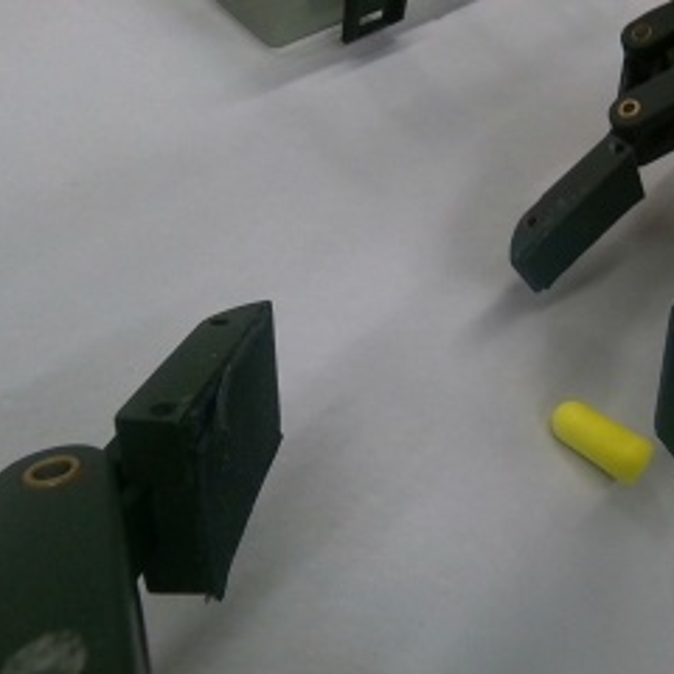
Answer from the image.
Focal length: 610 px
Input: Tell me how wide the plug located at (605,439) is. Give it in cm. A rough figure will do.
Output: ~1 cm
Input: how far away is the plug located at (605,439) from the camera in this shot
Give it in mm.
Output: ~152 mm
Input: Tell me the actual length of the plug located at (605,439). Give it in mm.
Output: ~26 mm
